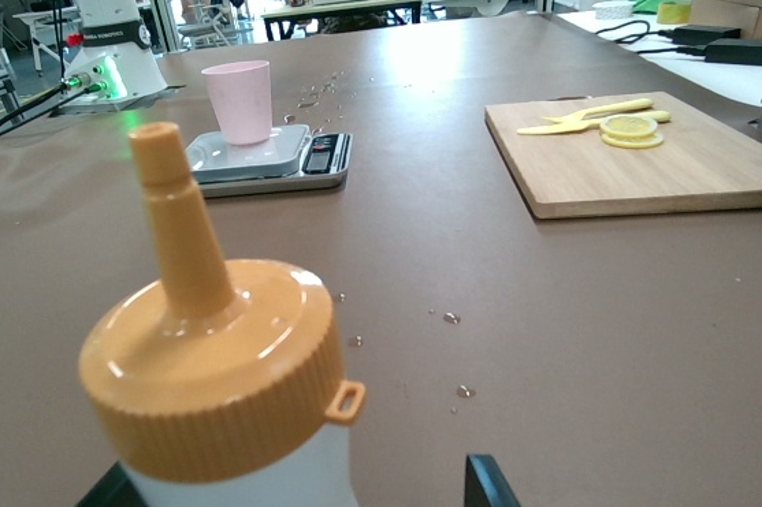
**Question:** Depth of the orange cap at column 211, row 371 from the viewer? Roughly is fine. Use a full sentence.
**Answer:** From the lens, the orange cap at column 211, row 371 is about 0.09 m away.

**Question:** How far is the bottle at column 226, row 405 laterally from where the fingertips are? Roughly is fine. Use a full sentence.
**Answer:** Measured sideways from the fingers, the position of the bottle at column 226, row 405 is 0.01 m to the left.

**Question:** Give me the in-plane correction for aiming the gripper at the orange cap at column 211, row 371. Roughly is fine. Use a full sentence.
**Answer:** Lining the jaws up with the orange cap at column 211, row 371 requires a translation of 0.01 m to the left and 0.05 m up.

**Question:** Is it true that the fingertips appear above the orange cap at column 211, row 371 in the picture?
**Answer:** No.

